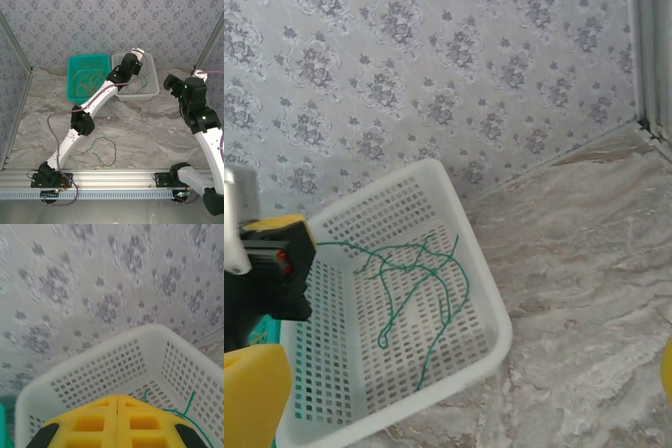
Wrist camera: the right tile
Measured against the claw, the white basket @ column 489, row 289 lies right.
